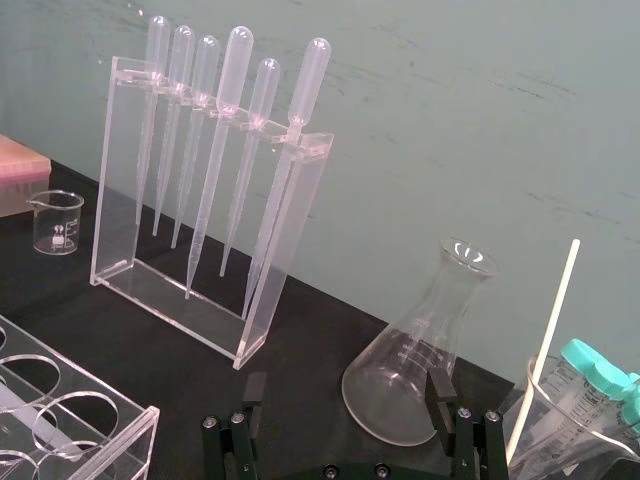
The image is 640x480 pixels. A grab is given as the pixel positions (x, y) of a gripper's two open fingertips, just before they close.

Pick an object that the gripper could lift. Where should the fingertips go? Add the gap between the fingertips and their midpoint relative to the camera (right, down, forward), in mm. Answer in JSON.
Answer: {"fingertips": [[13, 226], [94, 228]], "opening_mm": 63, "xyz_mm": [-250, -18, 364]}

